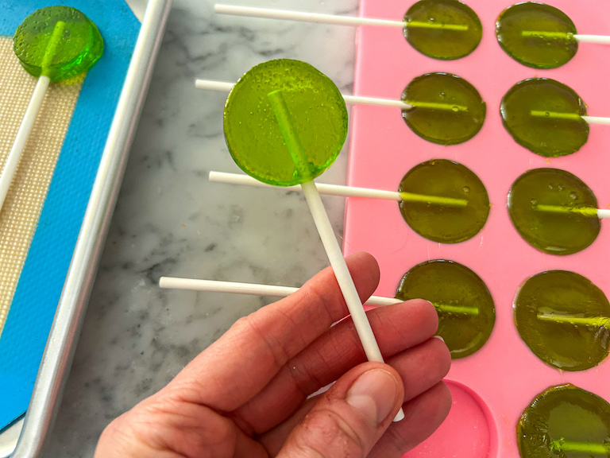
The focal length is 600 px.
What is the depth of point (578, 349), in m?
0.209
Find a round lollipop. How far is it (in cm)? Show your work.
Position in the image: (294, 148)
Opposite edges: (262, 65), (399, 418)
Size in pixels = sqrt((399 - 262)^2 + (418 - 65)^2) = 379 px
Actual size: about 11.5 cm
Depth = focal length * actual size / size in pixels = 600 * 11.5 / 379 = 18.2 cm
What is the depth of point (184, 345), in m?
0.216
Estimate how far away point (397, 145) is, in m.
0.236
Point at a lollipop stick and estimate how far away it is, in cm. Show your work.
Position in the image: (327, 234)
Opposite edges: (275, 91), (399, 420)
Size in pixels = sqrt((399 - 275)^2 + (420 - 91)^2) = 352 px
Actual size: about 10.4 cm
Depth = focal length * actual size / size in pixels = 600 * 10.4 / 352 = 17.7 cm
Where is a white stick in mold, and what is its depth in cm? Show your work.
Position in the image: (290, 291)
Opposite edges: (159, 281), (478, 310)
Size in pixels = sqrt((478 - 159)^2 + (310 - 281)^2) = 320 px
Actual size: about 11.2 cm
Depth = focal length * actual size / size in pixels = 600 * 11.2 / 320 = 21.0 cm
